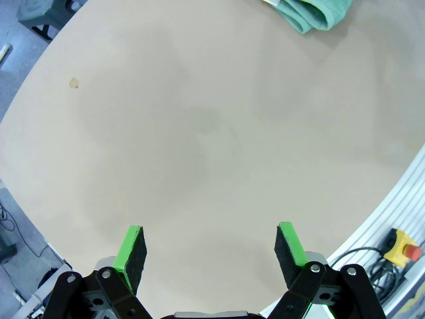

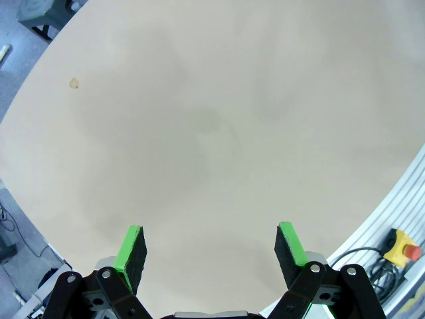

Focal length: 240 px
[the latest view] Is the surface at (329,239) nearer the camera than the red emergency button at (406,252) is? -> Yes.
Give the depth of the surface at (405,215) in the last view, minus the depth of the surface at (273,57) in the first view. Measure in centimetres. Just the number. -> 17.3
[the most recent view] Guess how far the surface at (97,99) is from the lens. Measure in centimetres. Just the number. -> 32.5
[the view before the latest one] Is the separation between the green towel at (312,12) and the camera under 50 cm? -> Yes.
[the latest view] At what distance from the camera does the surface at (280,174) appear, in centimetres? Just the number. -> 33.7
